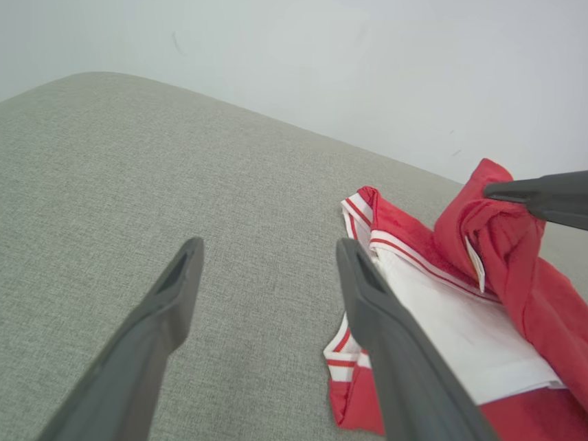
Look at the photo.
**Depth reading at the spot at pixel (91, 9)? No need to be exact.**
Approx. 54 centimetres

**Please determine how far apart the spot at pixel (350, 351) and the spot at pixel (392, 165) are. No need to be exact.**
Approx. 30 centimetres

**How far is the spot at pixel (121, 114) from where the picture was taken? No need to be exact.**
Approx. 34 centimetres

**What's the z-distance of the spot at pixel (392, 165) from the camera? No need to be exact.**
Approx. 44 centimetres

**Which is at a greater distance from the camera, the spot at pixel (402, 165) or the spot at pixel (8, 433)?**
The spot at pixel (402, 165)

